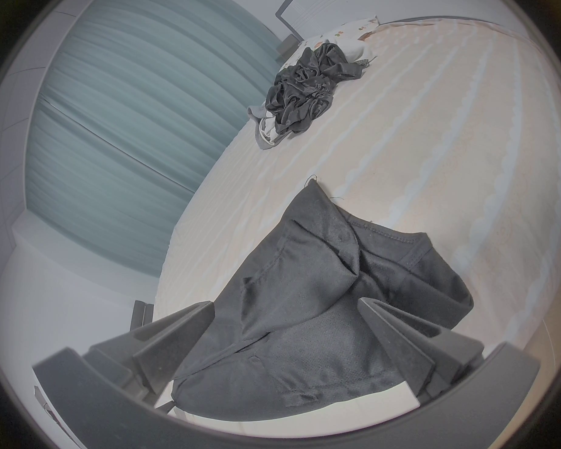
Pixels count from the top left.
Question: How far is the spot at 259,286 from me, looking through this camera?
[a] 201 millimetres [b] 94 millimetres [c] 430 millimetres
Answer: [a]

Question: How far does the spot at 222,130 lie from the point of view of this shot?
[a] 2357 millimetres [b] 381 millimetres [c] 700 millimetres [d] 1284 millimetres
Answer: [d]

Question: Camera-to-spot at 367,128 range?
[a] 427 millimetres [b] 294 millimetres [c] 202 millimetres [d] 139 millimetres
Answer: [c]

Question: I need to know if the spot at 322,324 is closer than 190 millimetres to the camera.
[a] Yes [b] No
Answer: [a]

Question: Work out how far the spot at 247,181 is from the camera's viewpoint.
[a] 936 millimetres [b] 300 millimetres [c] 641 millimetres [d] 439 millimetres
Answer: [d]

